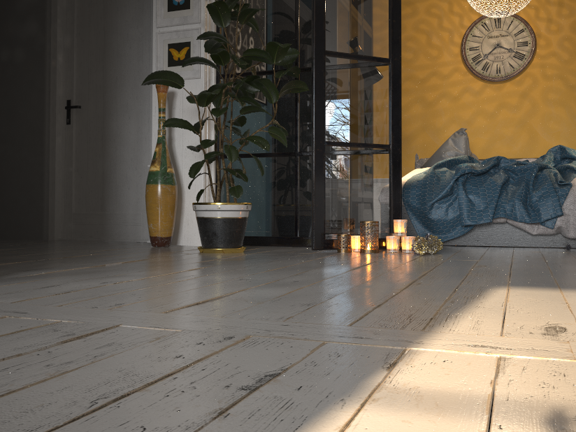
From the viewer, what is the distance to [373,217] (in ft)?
12.8

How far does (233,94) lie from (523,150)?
3.76 metres

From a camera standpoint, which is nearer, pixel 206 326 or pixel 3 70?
pixel 206 326

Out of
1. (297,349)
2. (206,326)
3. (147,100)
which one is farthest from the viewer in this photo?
(147,100)

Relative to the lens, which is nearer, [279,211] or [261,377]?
[261,377]

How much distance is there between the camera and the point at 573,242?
13.4ft

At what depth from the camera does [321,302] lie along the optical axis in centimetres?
171

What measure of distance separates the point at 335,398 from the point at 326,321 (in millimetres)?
573

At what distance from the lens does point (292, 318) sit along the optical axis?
1.45 metres

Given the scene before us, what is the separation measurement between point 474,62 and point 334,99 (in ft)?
10.3

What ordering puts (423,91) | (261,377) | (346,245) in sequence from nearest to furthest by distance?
(261,377)
(346,245)
(423,91)

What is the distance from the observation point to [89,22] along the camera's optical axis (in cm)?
511

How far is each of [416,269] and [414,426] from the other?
6.35ft

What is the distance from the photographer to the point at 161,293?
6.25 feet

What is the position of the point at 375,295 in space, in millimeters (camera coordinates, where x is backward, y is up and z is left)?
(-1850, -236, -261)

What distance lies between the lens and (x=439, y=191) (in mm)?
4341

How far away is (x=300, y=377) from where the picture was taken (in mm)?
946

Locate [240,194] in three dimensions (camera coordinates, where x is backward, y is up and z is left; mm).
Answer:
(-3639, 126, 278)

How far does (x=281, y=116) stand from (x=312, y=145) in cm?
66

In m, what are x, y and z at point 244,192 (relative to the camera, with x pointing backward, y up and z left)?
(-4.38, 0.17, 0.31)

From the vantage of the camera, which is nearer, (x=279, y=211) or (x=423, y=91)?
(x=279, y=211)

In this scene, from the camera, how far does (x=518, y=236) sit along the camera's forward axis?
4.21 metres

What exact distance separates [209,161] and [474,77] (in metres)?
3.65
